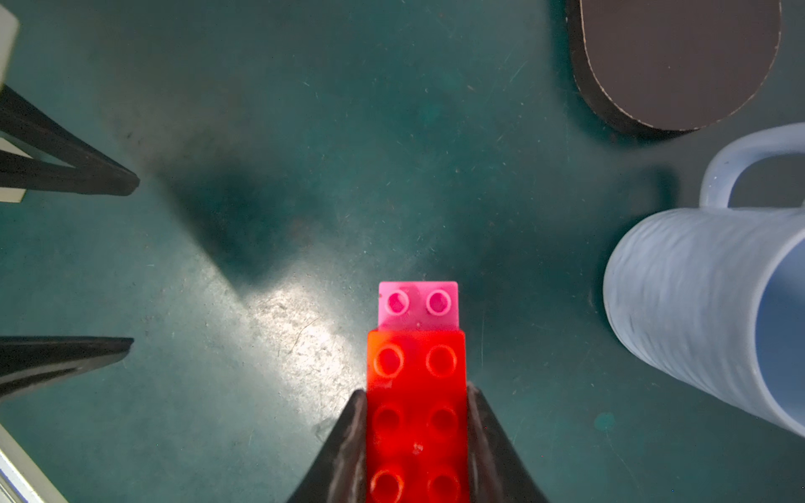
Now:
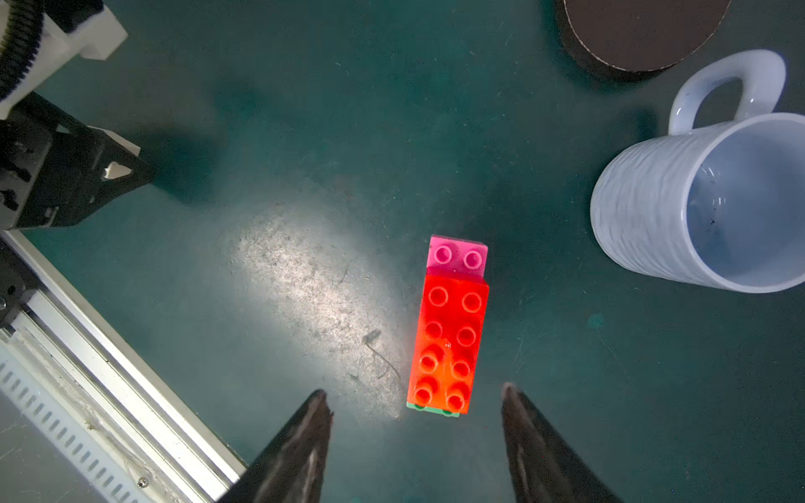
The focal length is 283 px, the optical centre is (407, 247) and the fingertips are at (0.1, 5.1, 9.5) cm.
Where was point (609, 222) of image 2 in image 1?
[630, 308]
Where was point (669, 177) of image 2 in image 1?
[726, 274]
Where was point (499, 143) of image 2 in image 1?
[498, 197]
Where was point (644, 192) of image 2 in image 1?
[685, 285]
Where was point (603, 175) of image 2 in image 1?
[621, 246]
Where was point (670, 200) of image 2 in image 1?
[729, 308]
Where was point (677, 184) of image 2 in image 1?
[741, 289]
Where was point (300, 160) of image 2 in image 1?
[248, 196]
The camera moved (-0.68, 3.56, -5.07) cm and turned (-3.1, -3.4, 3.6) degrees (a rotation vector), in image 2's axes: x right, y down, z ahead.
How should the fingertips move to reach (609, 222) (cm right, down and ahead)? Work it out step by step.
Match in image 1: (630, 308)
Lens distortion: small, but non-square pixels can throw off triangulation
Estimated depth ≈ 21.4 cm
Right of the camera = (x − centre x) × depth / focal length = (609 − 407) × 21.4 / 283 = 15.3 cm
Down from the camera = (y − centre y) × depth / focal length = (222 − 247) × 21.4 / 283 = -1.9 cm
From the fingertips = (right, down, depth) − fingertips = (15.3, -1.9, 21.4) − (0.1, 5.1, 9.5) = (15.2, -7.0, 11.9) cm
Is that point where the fingertips would close? no
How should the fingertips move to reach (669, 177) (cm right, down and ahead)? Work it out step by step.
Match in image 1: (726, 274)
Lens distortion: small
Without the rotation = (726, 274) rotated by (3.1, 3.4, -3.6) degrees = (767, 238)
Disparity in x = 767 − 669 = 98 px
Pixels from centre = 767 − 407 = 360 px
Depth = (focal length × move right − pixels from centre × move ahead) / disparity = (283 × (-0.68) − 360 × (-5.07)) / 98 = (-192.44 − (-1825.2)) / 98 = 1632.76 / 98 = 16.7 cm
Right of the camera ≈ 15.5 cm
Down from the camera ≈ -3.9 cm
From the fingertips = (right, down, depth) − fingertips = (15.5, -3.9, 16.7) − (0.1, 5.1, 9.5) = (15.4, -9.0, 7.2) cm
Is that point where the fingertips would close? no
